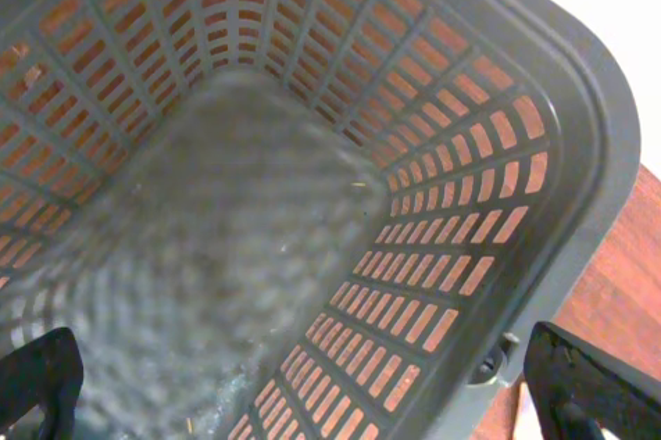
> Which direction and how far sideways to align the fingertips with the basket at (556, 218) in cm?
right 12.6 cm
> Give me the range from the camera to the basket at (556, 218). [cm]
22.7 cm
